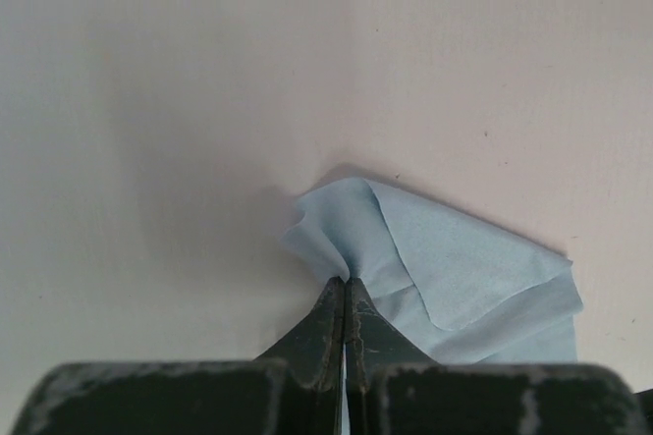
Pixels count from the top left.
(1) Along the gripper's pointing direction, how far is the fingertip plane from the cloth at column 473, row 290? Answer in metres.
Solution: 0.010 metres
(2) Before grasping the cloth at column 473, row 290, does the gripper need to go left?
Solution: no
